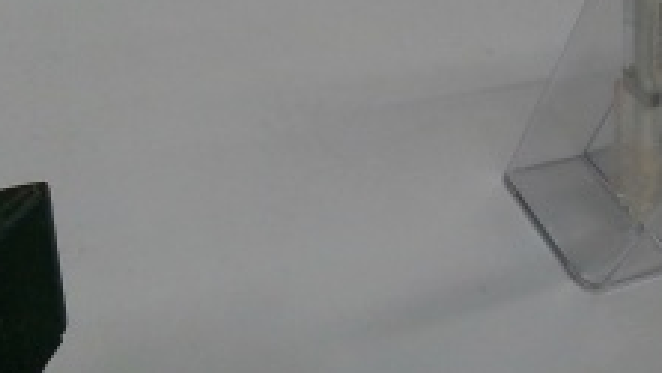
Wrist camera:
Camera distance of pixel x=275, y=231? 22.7 centimetres
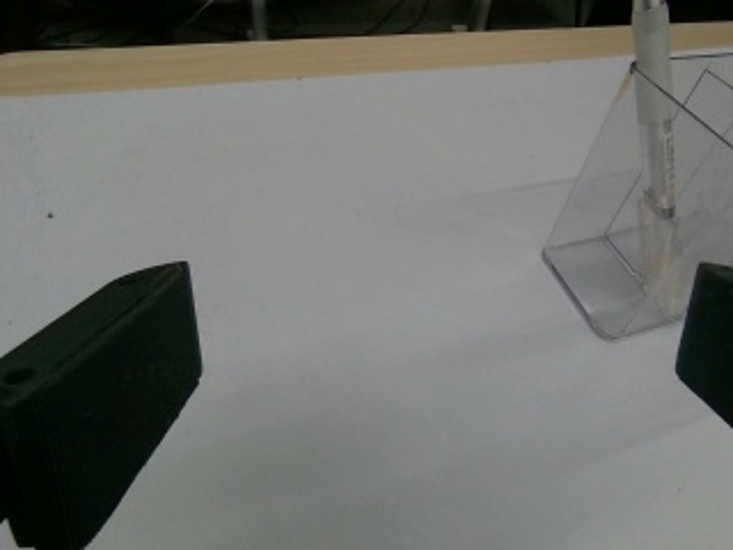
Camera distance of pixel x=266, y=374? 20.0 centimetres
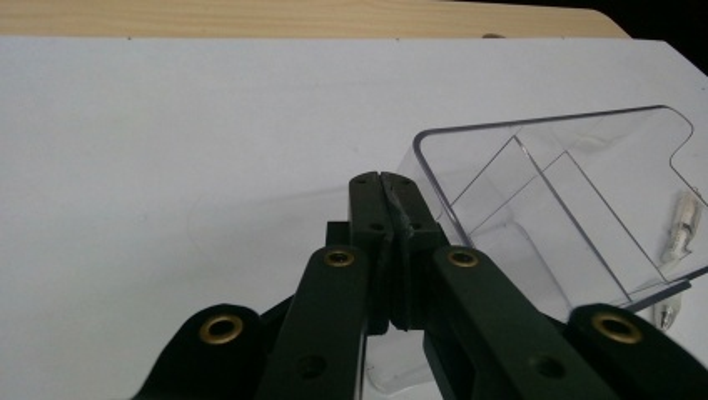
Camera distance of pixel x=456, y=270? 7.1 centimetres
